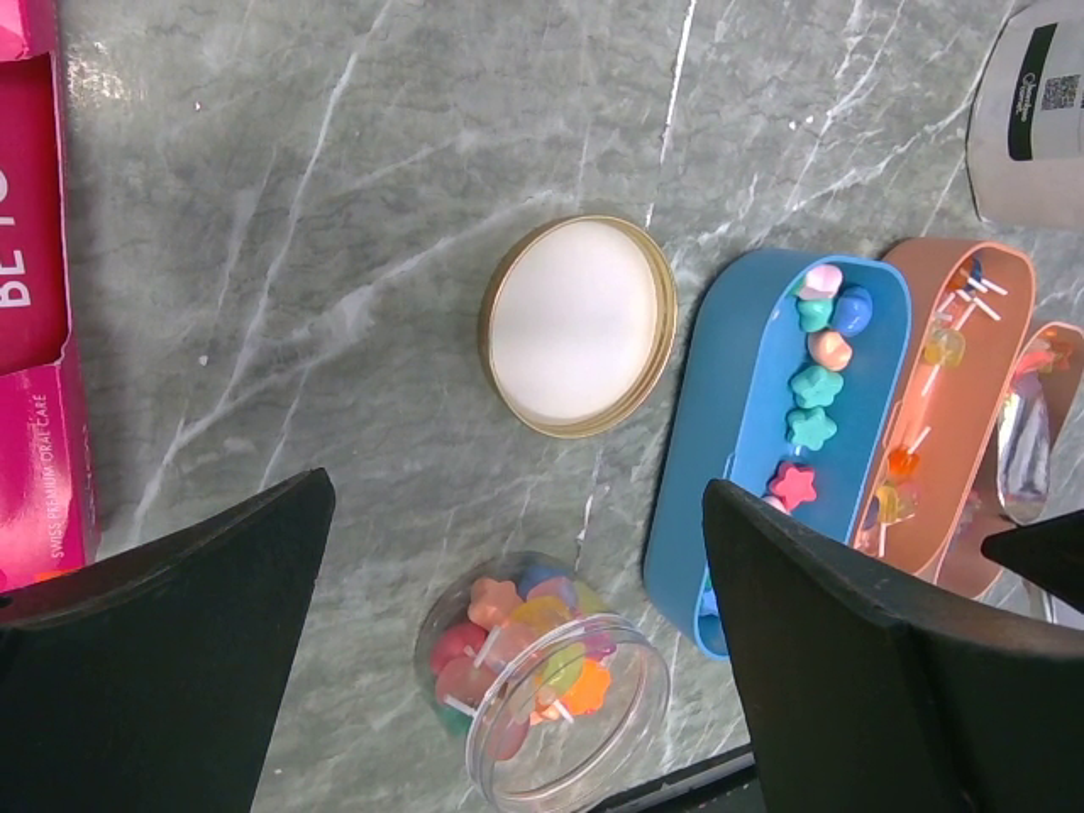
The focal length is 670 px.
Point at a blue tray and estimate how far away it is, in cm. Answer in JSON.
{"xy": [747, 351], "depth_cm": 26.0}
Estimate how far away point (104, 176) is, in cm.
16.9
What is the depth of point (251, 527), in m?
0.110
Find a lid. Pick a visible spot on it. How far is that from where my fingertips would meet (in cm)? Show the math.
Where the fingertips would meet: at (513, 489), depth ≈ 14.9 cm
Lid: at (578, 326), depth ≈ 25.8 cm
Ahead = object depth - fingertip depth = 25.8 - 14.9 = 10.9 cm
Right of the fingertips ≈ 2.1 cm
Down from the fingertips ≈ -5.1 cm
Distance = sqrt(ahead^2 + right^2 + down^2) = sqrt(10.9^2 + 2.1^2 + (-5.1)^2) = 12.2 cm
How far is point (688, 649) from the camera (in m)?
0.366
